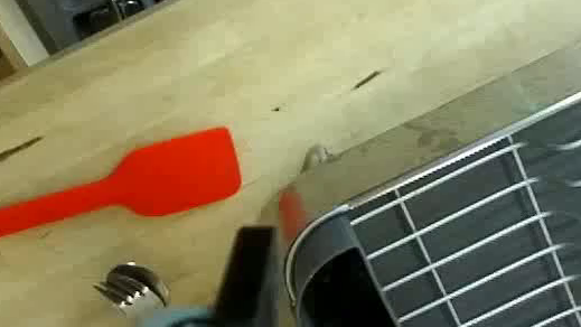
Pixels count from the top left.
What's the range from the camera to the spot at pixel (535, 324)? approximately 62.1 centimeters
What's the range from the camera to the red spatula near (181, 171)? approximately 58.0 centimeters
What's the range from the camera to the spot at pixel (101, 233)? approximately 60.2 centimeters
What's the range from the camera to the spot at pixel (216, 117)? approximately 57.3 centimeters
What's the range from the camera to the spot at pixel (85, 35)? approximately 69.4 centimeters
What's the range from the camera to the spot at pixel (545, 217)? approximately 57.6 centimeters
